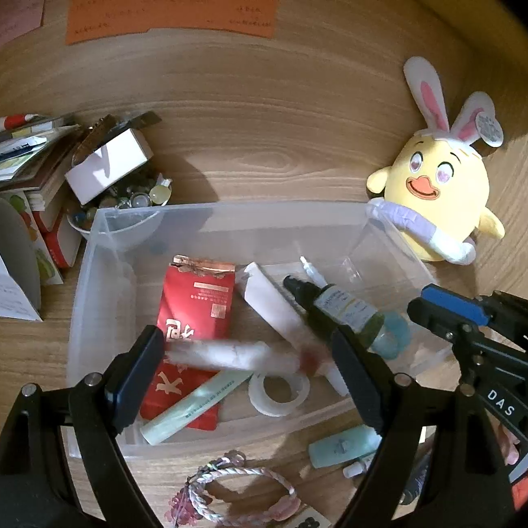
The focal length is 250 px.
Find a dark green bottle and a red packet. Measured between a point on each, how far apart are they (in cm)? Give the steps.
Dark green bottle: pixel (330, 307), depth ≈ 17.6 cm
Red packet: pixel (197, 288), depth ≈ 18.7 cm
Gap across the image ≈ 10.0 cm
Depth gap = 18.7 − 17.6 = 1.1 cm
Total distance = √(gap across the image² + depth gap²) = √(10.0² + 1.1²) = 10.1 cm
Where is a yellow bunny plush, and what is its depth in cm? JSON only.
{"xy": [436, 184], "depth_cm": 22.1}
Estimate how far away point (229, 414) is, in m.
0.15
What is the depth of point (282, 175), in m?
0.31
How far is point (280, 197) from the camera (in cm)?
33.4
